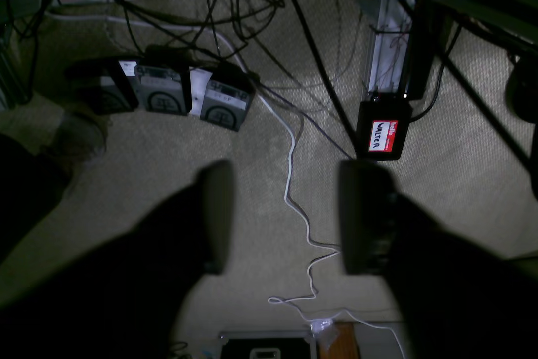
(1) I'm about to grab the red label. How wide is it? Write numbers in words.
Solution: two inches
